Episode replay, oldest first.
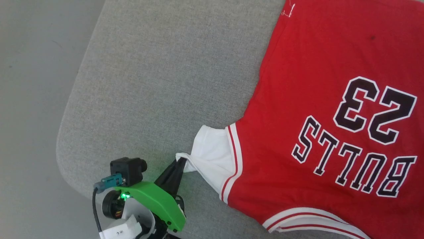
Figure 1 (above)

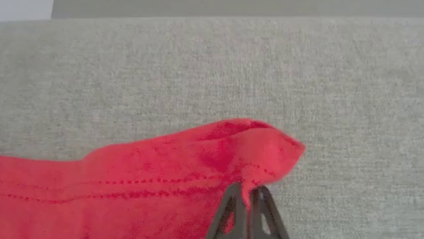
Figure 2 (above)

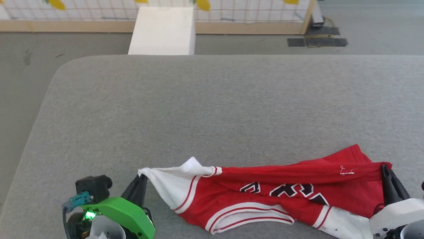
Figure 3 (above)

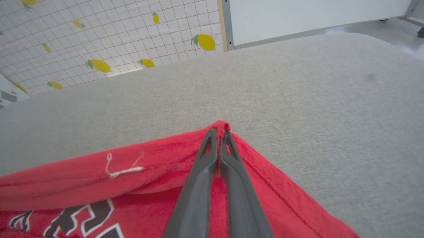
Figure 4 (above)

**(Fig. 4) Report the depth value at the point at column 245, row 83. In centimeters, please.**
27.3 centimetres

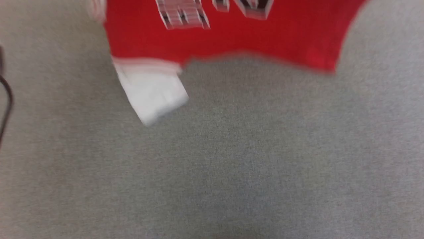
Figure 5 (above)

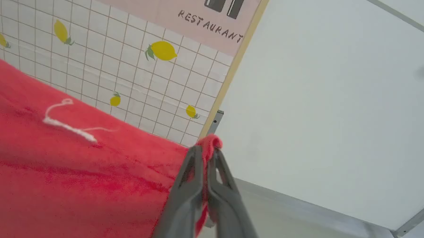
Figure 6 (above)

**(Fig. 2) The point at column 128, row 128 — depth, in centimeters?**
15.3 centimetres

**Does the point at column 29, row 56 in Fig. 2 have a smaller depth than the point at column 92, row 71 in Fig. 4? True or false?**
True

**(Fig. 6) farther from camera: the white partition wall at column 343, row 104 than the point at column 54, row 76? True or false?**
True

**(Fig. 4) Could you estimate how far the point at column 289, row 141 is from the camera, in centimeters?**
18.4 centimetres

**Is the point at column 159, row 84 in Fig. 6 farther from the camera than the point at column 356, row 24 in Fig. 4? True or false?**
False

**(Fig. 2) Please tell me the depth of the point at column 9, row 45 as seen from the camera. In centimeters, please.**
18.5 centimetres

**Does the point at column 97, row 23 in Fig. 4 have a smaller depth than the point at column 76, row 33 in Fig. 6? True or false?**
False

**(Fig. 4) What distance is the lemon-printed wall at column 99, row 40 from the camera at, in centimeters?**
79.7 centimetres

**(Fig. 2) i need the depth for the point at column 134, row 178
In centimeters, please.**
12.7 centimetres

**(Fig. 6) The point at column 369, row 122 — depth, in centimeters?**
94.1 centimetres

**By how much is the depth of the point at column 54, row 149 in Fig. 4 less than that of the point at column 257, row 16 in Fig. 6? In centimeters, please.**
38.4 centimetres

